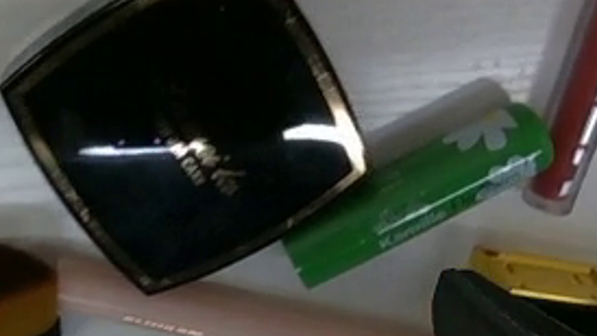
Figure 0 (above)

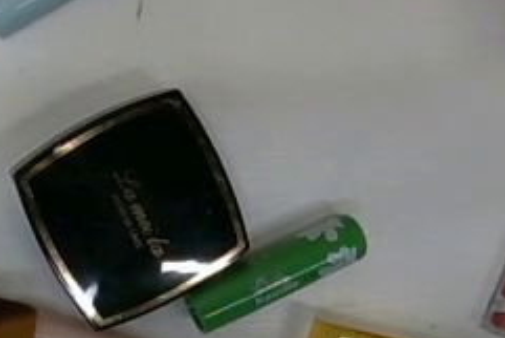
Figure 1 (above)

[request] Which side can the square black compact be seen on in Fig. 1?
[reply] left
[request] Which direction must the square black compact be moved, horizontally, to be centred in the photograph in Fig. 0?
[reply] right
